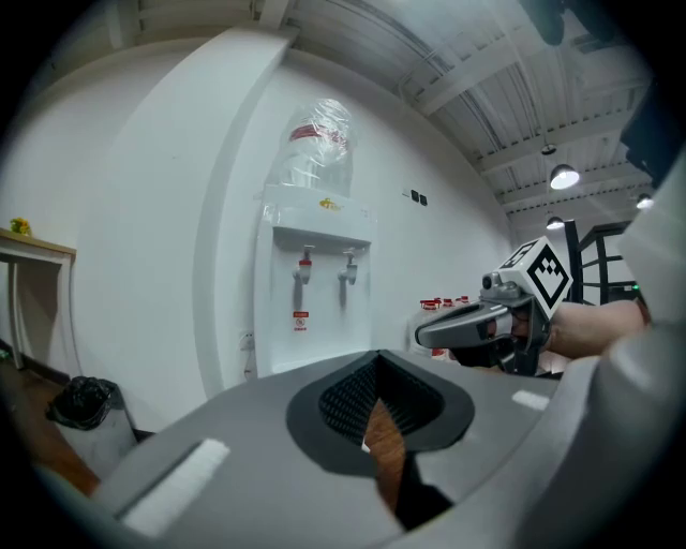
please estimate depth for the spot at pixel x=450, y=297 ~1.430m
What's the as-the-crow-flies distance from the spot at pixel x=241, y=211 to the spot at pixel x=338, y=220? ~0.548m
Looking at this photo, what's the depth of the spot at pixel x=427, y=142? ~1.500m
So how far away from us is the spot at pixel x=241, y=211 in this picture? ~0.639m
From this vantage point, how far off is the spot at pixel x=328, y=273? ~0.399m
Which object, the spot at pixel x=356, y=297 or the spot at pixel x=407, y=310, has more distance to the camera? the spot at pixel x=407, y=310
How far does the spot at pixel x=338, y=220 lie from the point of view of this shot? ~0.378m
